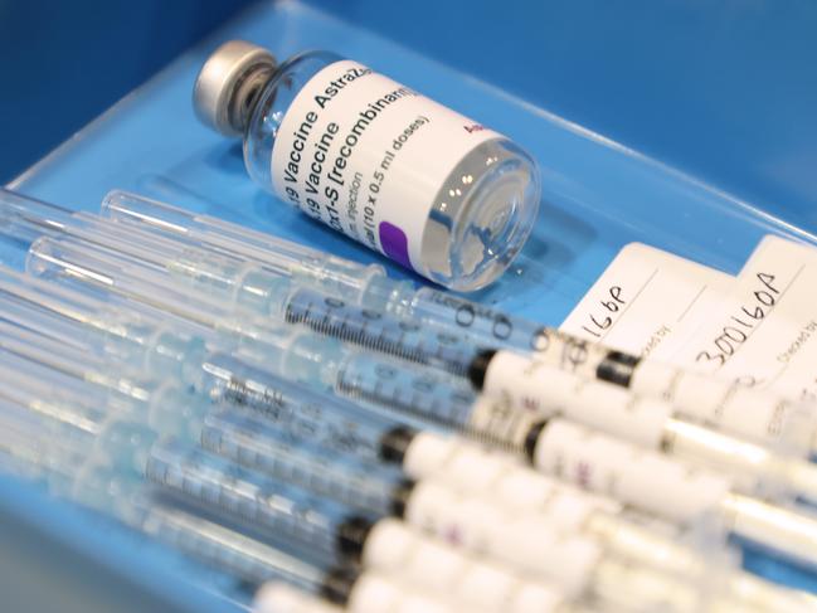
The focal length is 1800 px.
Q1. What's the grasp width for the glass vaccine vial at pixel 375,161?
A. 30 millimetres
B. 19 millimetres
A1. B

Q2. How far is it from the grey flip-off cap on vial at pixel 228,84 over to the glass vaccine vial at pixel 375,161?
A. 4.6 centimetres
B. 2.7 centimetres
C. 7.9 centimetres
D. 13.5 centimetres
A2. B

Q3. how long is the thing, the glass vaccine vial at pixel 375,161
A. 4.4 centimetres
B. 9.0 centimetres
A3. A

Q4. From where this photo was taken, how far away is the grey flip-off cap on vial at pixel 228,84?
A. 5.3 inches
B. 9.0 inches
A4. B

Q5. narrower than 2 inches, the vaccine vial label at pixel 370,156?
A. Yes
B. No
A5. A

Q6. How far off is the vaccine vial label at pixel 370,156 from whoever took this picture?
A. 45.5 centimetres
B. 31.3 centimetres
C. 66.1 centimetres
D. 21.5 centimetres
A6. D

